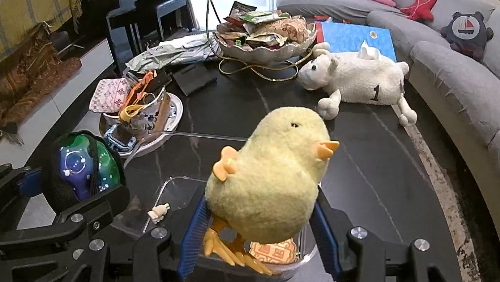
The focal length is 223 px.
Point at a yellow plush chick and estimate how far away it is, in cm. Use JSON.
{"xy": [269, 177], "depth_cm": 9.0}
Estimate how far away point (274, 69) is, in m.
0.605
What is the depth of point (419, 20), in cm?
135.3
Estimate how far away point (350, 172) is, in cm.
33.9
